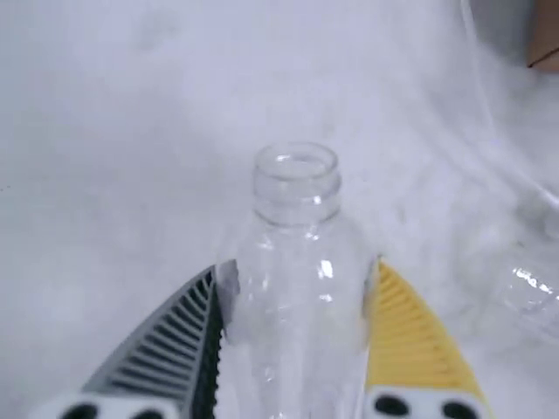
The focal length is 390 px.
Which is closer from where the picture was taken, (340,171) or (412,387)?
(412,387)

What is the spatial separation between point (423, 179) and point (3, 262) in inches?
7.75

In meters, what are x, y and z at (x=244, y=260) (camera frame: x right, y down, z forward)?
(-0.015, 0.019, 0.158)

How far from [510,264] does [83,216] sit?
0.196 meters

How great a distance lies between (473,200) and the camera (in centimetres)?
17.9

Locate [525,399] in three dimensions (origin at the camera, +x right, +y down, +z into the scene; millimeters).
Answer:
(116, 89, 186)

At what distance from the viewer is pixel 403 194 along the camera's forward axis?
179mm

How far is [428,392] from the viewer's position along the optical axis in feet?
0.248

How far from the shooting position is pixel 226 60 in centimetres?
17.7

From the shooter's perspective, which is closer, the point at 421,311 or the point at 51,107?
the point at 421,311

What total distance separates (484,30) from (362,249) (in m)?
0.113

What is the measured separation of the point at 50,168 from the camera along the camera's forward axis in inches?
7.10

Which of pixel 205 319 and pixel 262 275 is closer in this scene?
pixel 205 319

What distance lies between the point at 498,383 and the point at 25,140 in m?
0.245

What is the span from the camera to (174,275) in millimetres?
184

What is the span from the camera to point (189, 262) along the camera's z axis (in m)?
0.183

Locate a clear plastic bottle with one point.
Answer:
(297,210)

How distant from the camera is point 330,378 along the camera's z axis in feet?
0.486
